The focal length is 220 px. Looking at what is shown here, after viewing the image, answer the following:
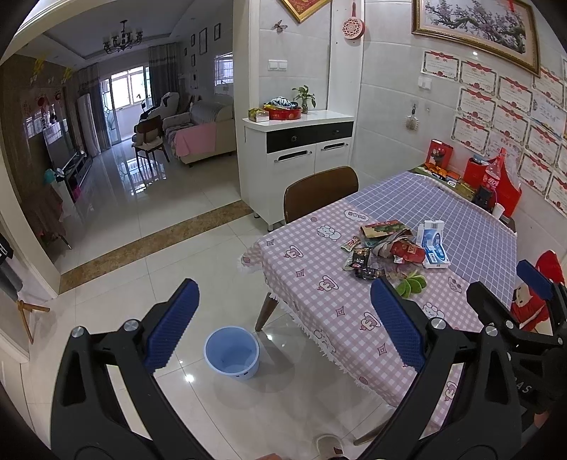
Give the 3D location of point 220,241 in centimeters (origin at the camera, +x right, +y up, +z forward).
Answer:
(-52.4, -18.5, 170.9)

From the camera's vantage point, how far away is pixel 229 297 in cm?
129.7

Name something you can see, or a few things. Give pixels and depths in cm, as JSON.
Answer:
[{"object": "checked tablecloth", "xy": [319, 283], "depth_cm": 55.7}, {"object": "white cabinet", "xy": [297, 155], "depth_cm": 155.2}, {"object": "red packet", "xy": [407, 252], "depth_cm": 58.7}, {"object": "brown chair", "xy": [320, 193], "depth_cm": 88.8}, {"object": "blue bin", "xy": [232, 352], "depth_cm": 95.2}, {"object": "blue-white box", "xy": [434, 243], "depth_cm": 65.3}]

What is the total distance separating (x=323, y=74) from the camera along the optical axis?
65.11 inches

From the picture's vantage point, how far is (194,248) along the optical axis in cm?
162.2

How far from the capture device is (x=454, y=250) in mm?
640

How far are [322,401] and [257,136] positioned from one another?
5.332ft

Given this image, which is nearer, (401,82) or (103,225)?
(401,82)

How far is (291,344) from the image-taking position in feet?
3.478

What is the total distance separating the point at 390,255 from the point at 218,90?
3668mm

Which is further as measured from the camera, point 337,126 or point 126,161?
point 126,161

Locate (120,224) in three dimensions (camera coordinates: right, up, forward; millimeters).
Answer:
(-1733, -71, 1823)

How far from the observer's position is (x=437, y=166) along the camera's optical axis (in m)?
1.186

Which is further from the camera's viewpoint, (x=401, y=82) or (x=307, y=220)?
(x=401, y=82)

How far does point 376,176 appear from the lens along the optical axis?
5.806 feet

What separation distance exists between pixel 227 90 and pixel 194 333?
3.250m

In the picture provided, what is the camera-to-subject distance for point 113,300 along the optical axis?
1.136 m

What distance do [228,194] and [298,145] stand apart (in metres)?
1.098
